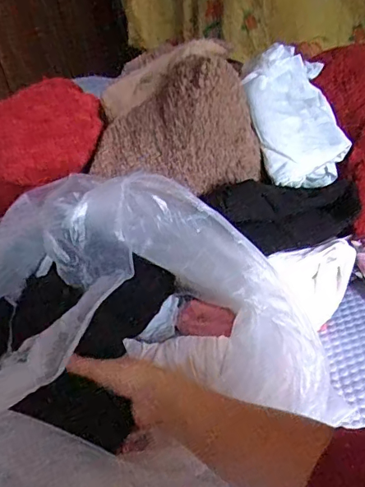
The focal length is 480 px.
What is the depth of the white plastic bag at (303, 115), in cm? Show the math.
Opposite edges: (277, 43), (316, 188)
True size ≈ 24.5 cm
Apparent size = √((316 - 277)² + (188 - 43)²) = 150 px
Depth = focal length × true size / apparent size = 480 × 24.5 / 150 = 78.4 cm
